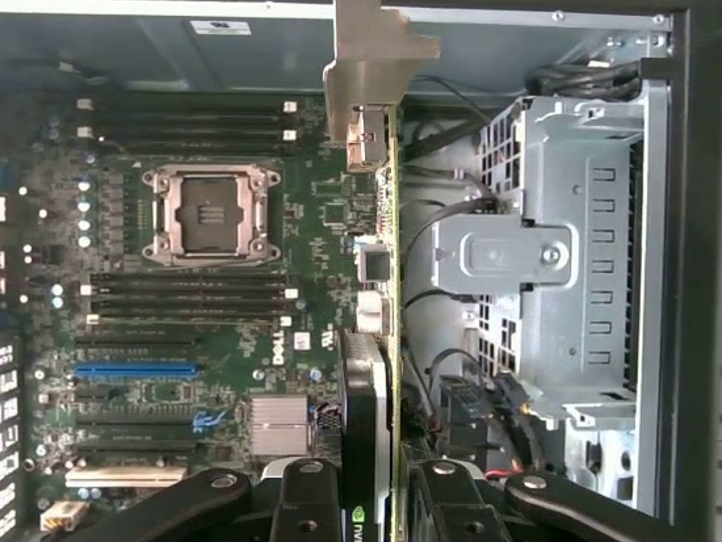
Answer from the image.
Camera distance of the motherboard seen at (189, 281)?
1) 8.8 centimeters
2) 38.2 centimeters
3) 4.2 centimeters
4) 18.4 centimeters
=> 2
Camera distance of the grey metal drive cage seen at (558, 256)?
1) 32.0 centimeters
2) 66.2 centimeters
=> 1
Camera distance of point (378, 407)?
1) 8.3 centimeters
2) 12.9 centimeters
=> 2
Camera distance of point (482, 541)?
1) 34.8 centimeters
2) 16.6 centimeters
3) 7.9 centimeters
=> 3
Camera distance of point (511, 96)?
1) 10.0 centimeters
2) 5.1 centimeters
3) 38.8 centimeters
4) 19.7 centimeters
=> 3
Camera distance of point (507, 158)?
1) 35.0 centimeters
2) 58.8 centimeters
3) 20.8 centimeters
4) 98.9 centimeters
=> 1
